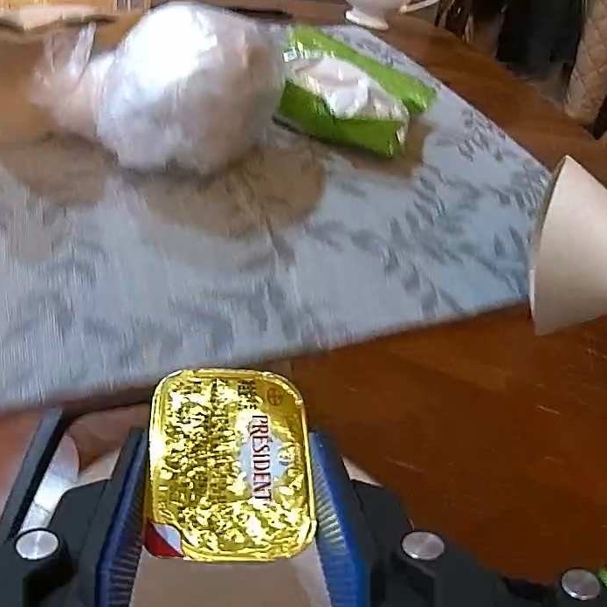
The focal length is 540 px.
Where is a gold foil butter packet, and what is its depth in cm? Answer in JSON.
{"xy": [227, 464], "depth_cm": 10.3}
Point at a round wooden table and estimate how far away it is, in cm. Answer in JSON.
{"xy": [478, 404], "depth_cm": 16.3}
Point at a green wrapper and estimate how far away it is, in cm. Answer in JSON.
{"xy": [350, 94], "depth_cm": 23.8}
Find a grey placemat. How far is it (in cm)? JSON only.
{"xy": [24, 281], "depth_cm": 17.2}
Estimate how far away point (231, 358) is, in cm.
16.1
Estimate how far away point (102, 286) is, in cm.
17.5
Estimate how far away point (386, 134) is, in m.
0.236
